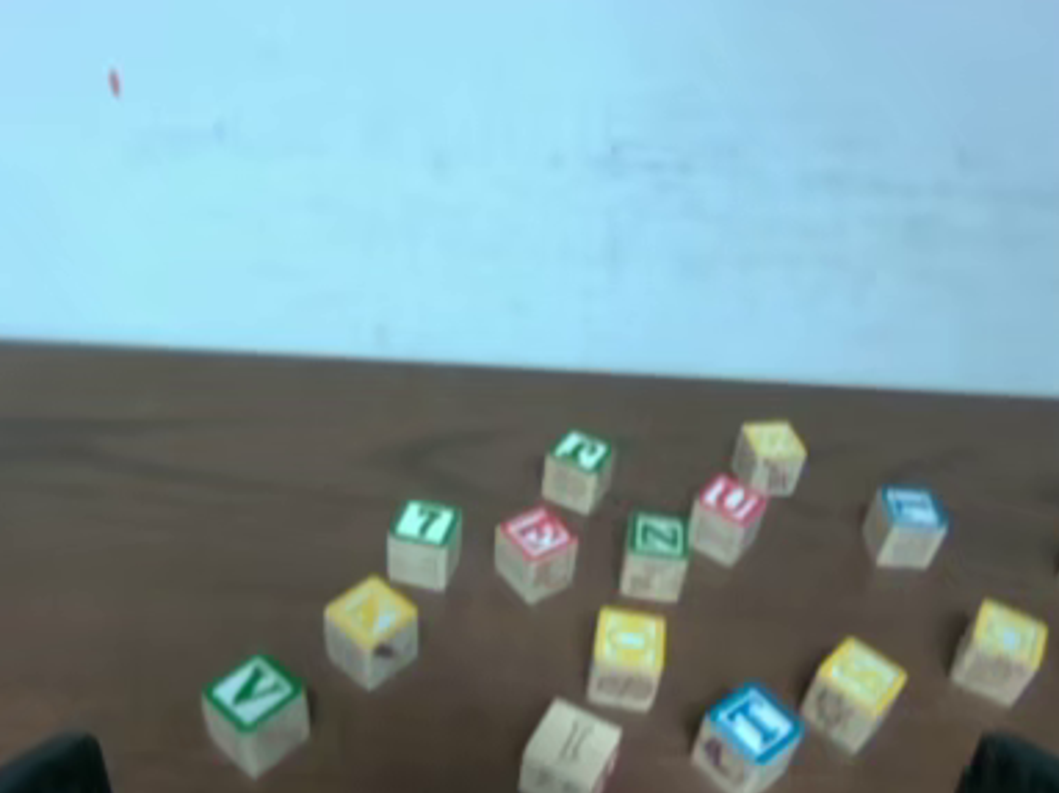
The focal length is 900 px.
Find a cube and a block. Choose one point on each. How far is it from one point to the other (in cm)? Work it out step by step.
Cube: at (255, 703), depth ≈ 35.4 cm
Block: at (573, 744), depth ≈ 35.1 cm
Gap in the image plane ≈ 12.6 cm
Depth gap = 35.4 - 35.1 = 0.3 cm
Total distance = sqrt(gap in the image plane^2 + depth gap^2) = sqrt(12.6^2 + 0.3^2) = 12.6 cm
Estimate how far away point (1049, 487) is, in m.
0.552
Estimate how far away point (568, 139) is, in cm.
51.2
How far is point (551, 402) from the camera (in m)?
0.578
